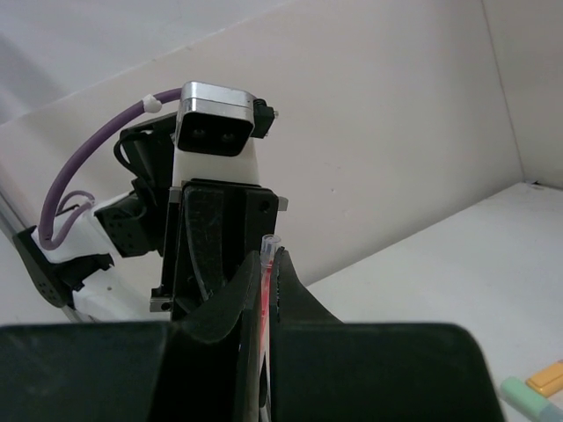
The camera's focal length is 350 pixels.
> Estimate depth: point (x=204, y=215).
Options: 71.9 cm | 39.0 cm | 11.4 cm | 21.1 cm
21.1 cm
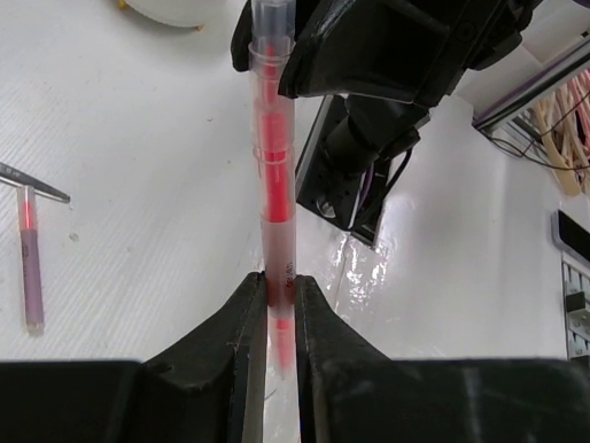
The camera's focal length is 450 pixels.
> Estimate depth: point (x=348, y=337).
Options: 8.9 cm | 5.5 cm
8.9 cm
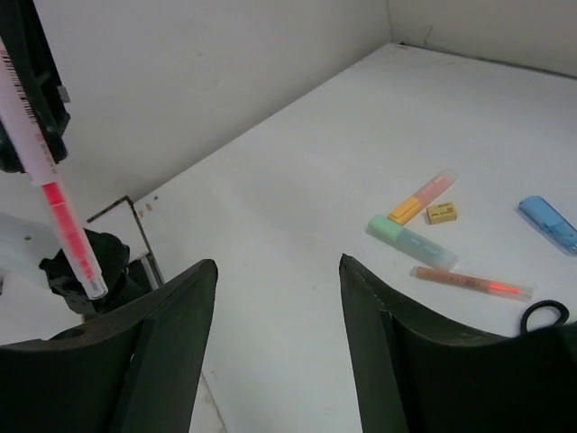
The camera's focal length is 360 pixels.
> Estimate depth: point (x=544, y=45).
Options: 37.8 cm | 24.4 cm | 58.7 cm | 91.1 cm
58.7 cm
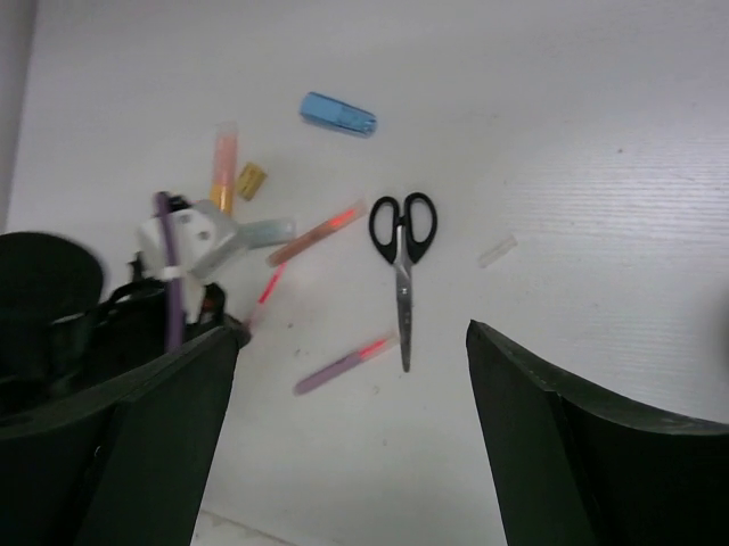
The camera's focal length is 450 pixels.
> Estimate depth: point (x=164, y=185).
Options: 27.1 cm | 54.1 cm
54.1 cm
